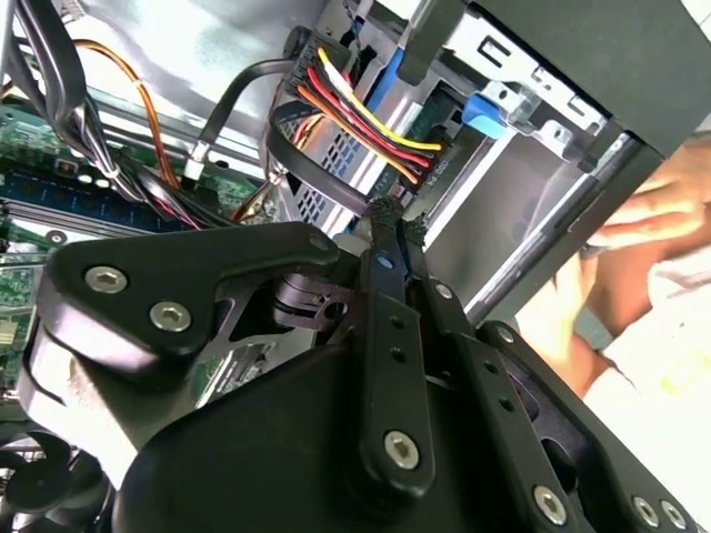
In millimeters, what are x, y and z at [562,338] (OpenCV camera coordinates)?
(254, 90, 532)

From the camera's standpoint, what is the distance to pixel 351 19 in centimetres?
22.5

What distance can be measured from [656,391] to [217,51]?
662mm

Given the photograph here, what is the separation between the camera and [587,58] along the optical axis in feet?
0.461

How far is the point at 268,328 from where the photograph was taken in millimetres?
110

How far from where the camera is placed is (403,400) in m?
0.072

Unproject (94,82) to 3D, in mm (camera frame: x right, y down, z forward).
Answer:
(-148, -104, 250)

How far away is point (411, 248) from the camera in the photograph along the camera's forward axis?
144 mm

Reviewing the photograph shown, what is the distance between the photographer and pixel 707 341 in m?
0.541

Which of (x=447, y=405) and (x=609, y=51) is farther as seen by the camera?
(x=609, y=51)

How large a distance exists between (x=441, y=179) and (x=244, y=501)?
14.7 cm

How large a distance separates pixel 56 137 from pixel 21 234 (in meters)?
0.074

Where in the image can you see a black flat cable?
(239, 83)

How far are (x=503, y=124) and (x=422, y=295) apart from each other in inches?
3.17

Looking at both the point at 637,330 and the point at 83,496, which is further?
the point at 637,330

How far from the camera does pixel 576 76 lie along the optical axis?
14.4 cm

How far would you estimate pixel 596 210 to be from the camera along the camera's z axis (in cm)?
19.0

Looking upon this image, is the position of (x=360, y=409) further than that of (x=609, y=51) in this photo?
No
